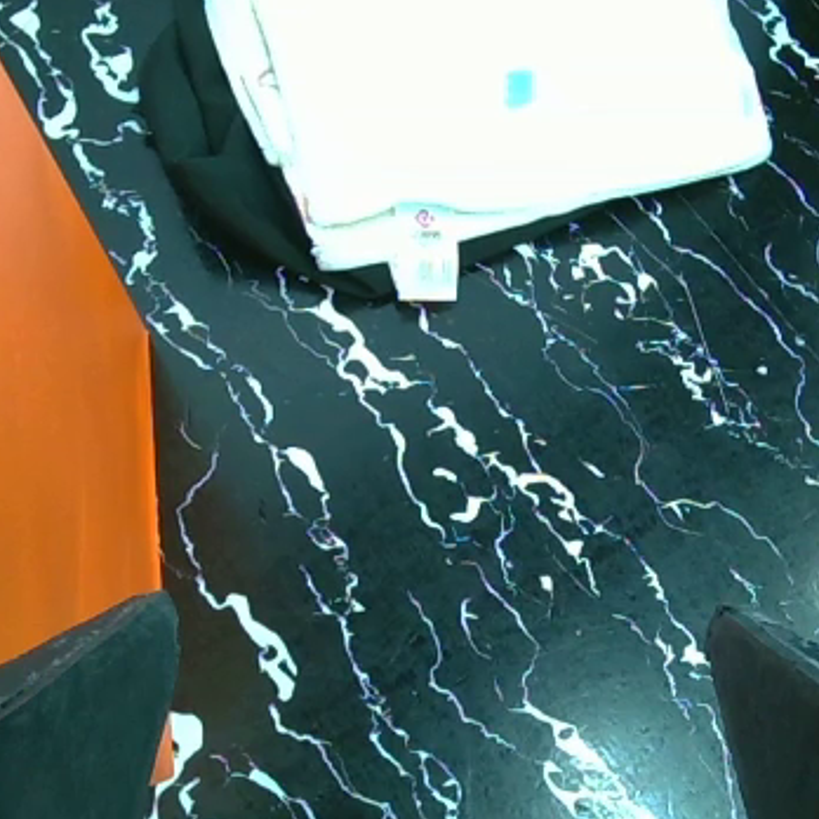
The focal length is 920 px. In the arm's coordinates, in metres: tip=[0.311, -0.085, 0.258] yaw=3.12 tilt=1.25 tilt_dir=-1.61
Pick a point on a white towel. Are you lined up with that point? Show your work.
White towel: pixel (500, 81)
Where the gripper would land if lowered vertically: (430, 778)
Error right in the picture ≈ 0.029 m
Error up in the picture ≈ 0.338 m
Picture right, in the arm's axes = (cos(yaw), sin(yaw)) = (cos(3.12), sin(3.12)) = (-1.000, 0.022)
Picture up, in the arm's axes = (-sin(yaw), cos(yaw)) = (-0.022, -1.000)
Move = error right · picture right + error up · picture up = 0.029 · (-1.000, 0.022) + 0.338 · (-0.022, -1.000) = (-0.036, -0.337) m
Goal = tip + move = (0.311, -0.085) + (-0.036, -0.337) = (0.275, -0.422) m
Length of the move = √((-0.036)² + (-0.337)²) = 0.339 m
Lined up (within 0.02 m)? 0.339 ≥ 0.02, so no
